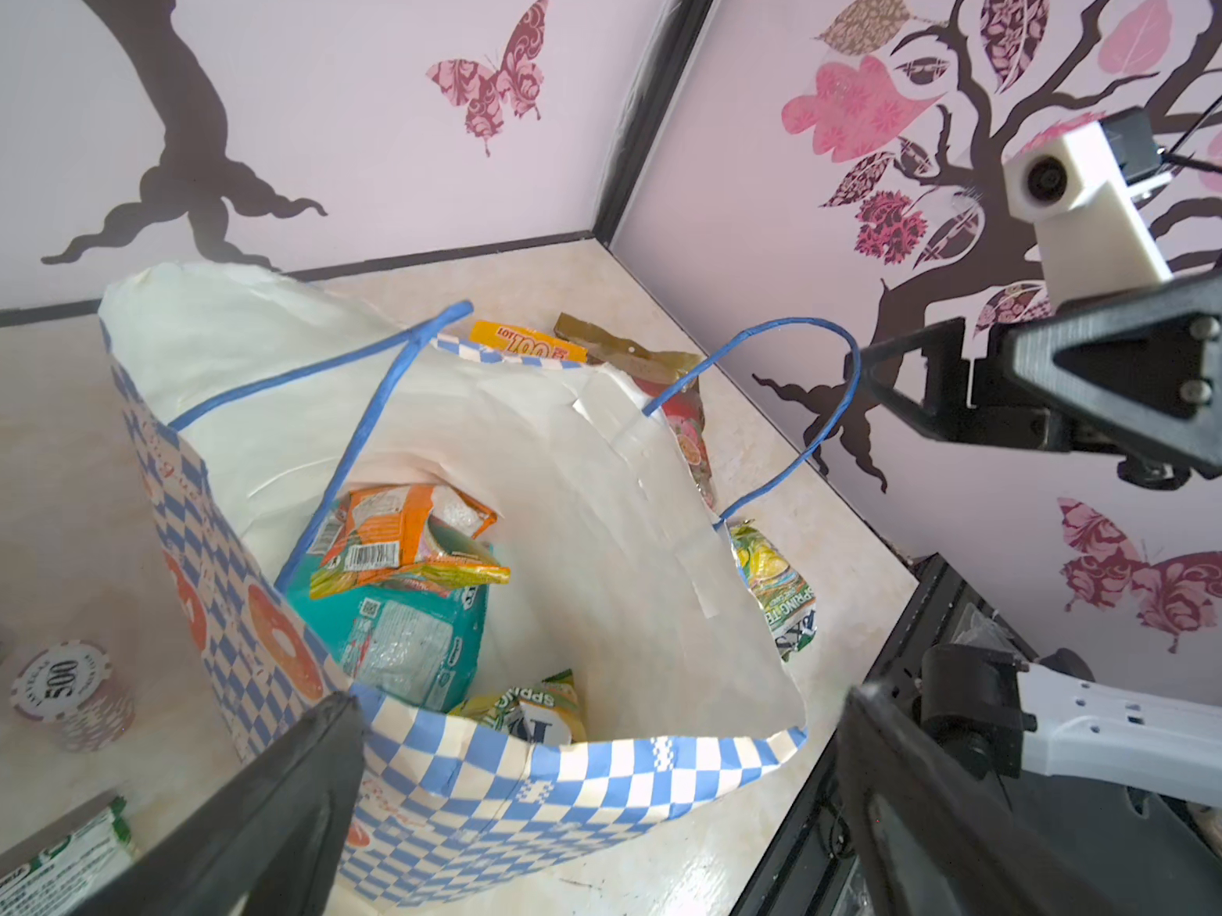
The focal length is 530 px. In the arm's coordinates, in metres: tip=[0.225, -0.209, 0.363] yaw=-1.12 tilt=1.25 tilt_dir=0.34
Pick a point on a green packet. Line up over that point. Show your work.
Green packet: at (402, 640)
Spot straight below the gripper: (446, 862)
Error right in the image ≈ -0.039 m
Error up in the image ≈ 0.138 m
Image right, in the arm's axes = (cos(yaw), sin(yaw)) = (cos(-1.12), sin(-1.12)) = (0.436, -0.900)
Image up, in the arm's axes = (-sin(yaw), cos(yaw)) = (0.900, 0.436)
Move = error right × image right + error up × image up = -0.039 × (0.436, -0.900) + 0.138 × (0.900, 0.436) = (0.107, 0.095) m
New position = tip + move = (0.225, -0.209) + (0.107, 0.095) = (0.332, -0.114) m
Length of the move = √(0.107² + 0.095²) = 0.143 m
Lined up to begin with (within 0.02 m)? 0.143 ≥ 0.02, so no
